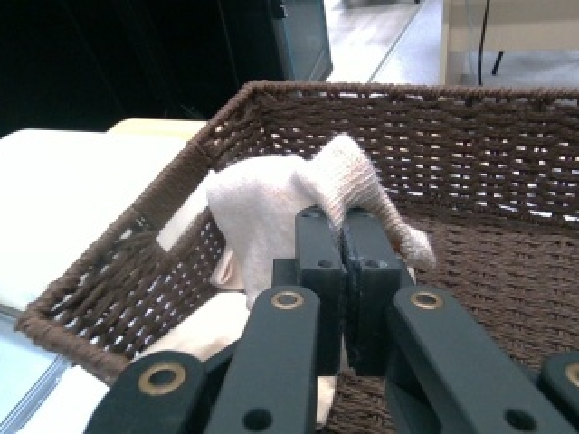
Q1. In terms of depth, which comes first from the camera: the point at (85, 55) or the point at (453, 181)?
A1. the point at (453, 181)

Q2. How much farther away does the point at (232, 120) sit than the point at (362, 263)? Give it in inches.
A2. 10.0 inches

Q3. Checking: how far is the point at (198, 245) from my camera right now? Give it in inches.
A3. 12.1 inches

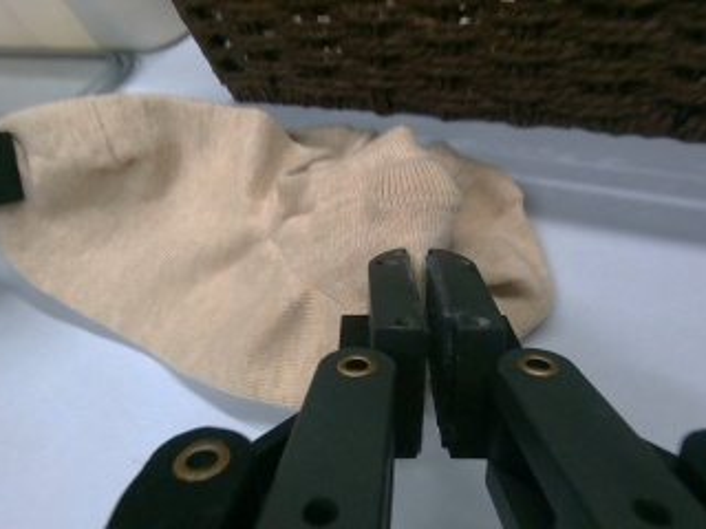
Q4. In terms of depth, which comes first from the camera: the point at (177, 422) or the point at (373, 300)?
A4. the point at (373, 300)

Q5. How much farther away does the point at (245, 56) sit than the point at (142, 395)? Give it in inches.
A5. 2.3 inches

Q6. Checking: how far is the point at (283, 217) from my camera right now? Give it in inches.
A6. 5.5 inches

